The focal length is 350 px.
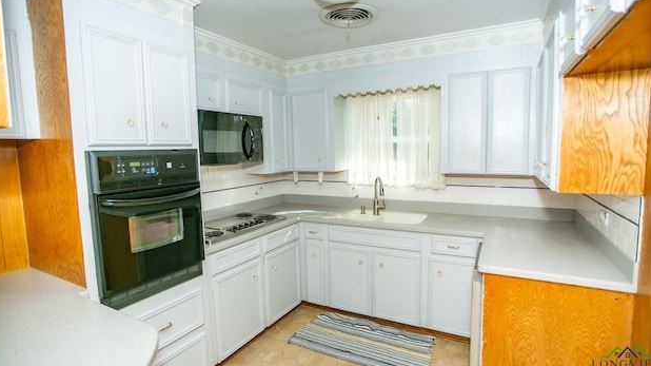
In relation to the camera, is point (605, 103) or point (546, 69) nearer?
point (605, 103)

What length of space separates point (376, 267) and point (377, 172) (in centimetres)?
98

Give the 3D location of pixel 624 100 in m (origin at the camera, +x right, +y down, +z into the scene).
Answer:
(1.30, -0.36, 1.50)

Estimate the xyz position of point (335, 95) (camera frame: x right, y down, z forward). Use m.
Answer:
(0.10, -0.84, 3.32)

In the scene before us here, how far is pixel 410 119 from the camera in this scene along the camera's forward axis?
3239mm

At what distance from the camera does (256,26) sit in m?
2.57

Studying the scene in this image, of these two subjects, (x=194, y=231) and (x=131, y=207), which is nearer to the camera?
(x=131, y=207)

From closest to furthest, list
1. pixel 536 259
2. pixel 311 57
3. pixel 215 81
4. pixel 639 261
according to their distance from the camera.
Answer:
pixel 639 261 → pixel 536 259 → pixel 215 81 → pixel 311 57

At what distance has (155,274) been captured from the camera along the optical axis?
189 cm

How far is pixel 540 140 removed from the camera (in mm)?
2179

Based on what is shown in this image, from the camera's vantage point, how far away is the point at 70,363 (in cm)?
111

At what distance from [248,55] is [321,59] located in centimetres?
72

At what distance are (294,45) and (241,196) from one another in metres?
1.47

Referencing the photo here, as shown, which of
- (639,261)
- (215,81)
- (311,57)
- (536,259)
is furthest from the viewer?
(311,57)

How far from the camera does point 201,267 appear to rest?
2.21 meters

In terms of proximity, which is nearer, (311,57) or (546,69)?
(546,69)

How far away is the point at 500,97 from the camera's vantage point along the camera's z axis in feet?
8.67

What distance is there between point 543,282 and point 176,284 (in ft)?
6.54

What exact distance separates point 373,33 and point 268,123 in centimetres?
123

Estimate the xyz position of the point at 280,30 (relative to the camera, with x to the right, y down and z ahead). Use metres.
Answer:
(-0.34, -1.17, 2.65)

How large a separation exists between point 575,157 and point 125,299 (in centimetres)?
232

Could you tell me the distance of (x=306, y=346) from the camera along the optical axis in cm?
267

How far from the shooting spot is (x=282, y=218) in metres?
3.07
